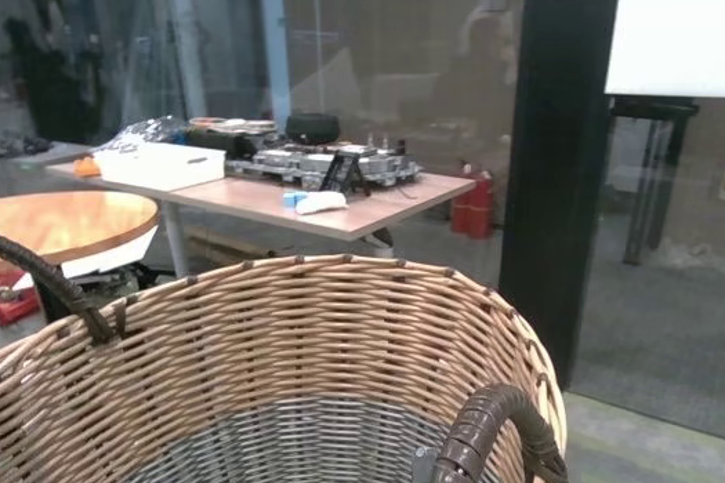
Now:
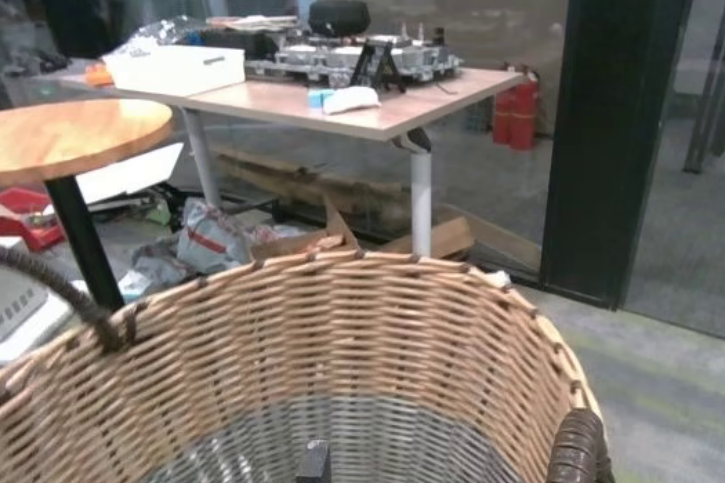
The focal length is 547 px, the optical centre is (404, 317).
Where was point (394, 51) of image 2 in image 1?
[361, 160]
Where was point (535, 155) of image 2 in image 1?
[489, 243]
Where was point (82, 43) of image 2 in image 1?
[65, 128]
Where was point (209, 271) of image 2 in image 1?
hidden
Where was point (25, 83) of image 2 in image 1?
[6, 164]
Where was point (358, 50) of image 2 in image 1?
[329, 157]
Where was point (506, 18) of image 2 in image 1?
[460, 130]
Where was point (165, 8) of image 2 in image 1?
[147, 101]
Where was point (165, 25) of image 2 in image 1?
[151, 124]
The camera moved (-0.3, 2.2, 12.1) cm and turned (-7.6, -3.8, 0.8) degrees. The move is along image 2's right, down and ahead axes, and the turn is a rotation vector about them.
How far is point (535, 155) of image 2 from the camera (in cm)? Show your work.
In image 1: (489, 243)
Lens distortion: small
Without the rotation = (489, 243) rotated by (7.6, 3.8, -0.8) degrees = (528, 164)
Shift in y = 164 - 155 = 9 px, too small to triangulate
Estimated depth ≈ 186.0 cm
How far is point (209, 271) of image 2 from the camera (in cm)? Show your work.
In image 1: hidden, so can't triangulate
Estimated depth ≈ 206.4 cm
